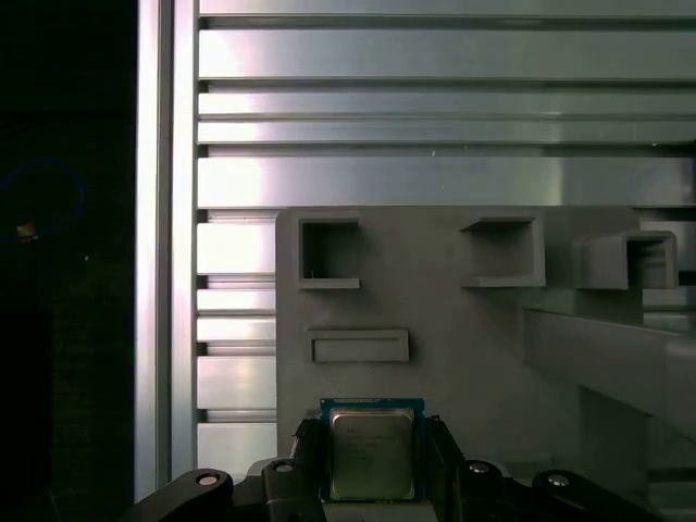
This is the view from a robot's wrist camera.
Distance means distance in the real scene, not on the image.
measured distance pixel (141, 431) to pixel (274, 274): 12 centimeters
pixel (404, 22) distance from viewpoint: 26 centimeters
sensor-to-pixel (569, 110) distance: 26 centimeters
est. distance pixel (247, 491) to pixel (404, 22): 27 centimeters
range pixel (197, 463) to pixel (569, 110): 31 centimeters
